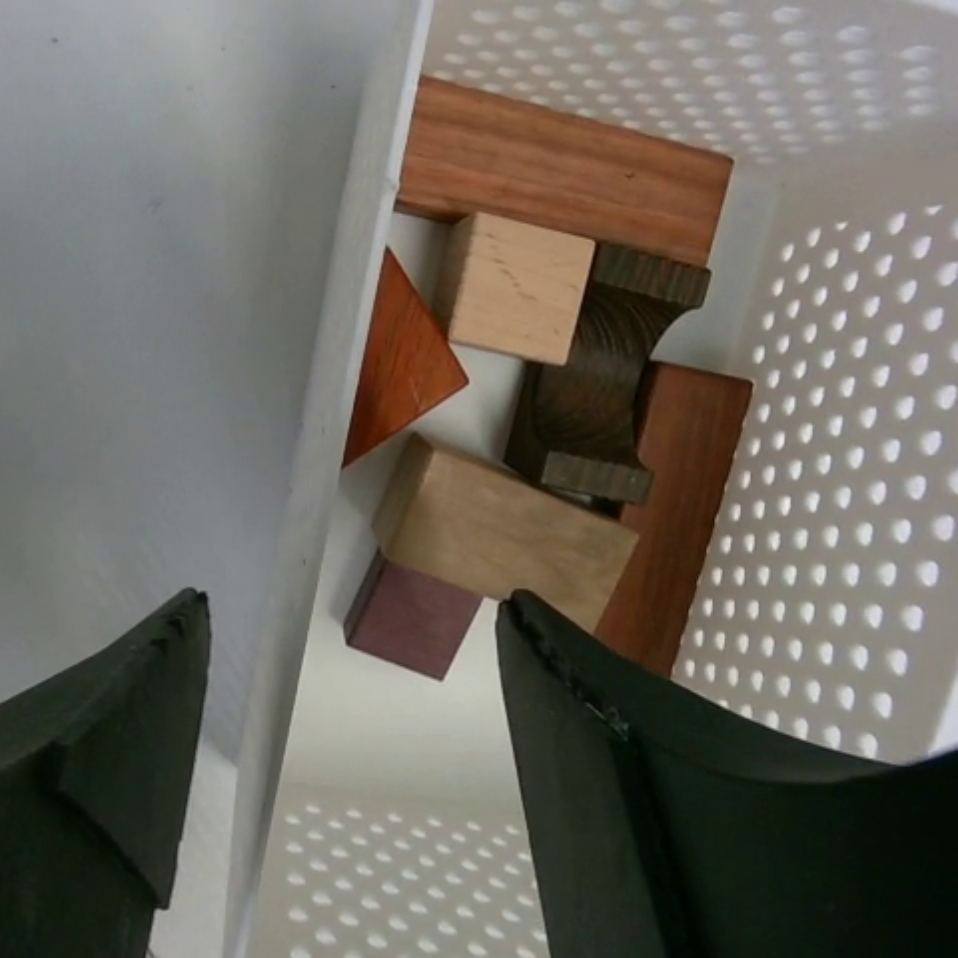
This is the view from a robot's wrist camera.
Prompt: A vertical line sweeps across the photo from left to right. Which does it reach last, the orange-red wedge or the wooden blocks?
1) the wooden blocks 2) the orange-red wedge
Response: 1)

Prompt: Starting a slow downward pan at the top of the picture, which would a viewer see before the other: the orange-red wedge or the pale tan bar near (493,529)?
1) the pale tan bar 2) the orange-red wedge
Response: 2)

Prompt: Measuring in pixels up from the bottom edge of the photo, is the pale tan cube near (513,286) at a greater height than the purplish block near (414,605)?
1) no 2) yes
Response: 2)

Prompt: In standard pixel coordinates, does the reddish-brown bar near (563,170) have a smaller x-coordinate than the purplish block near (414,605)?
1) no 2) yes
Response: 1)

Prompt: If the robot must leave behind whichever item appears nearer the bottom of the photo, which of the purplish block near (414,605) or the orange-red wedge does it take?
1) the purplish block 2) the orange-red wedge
Response: 2)

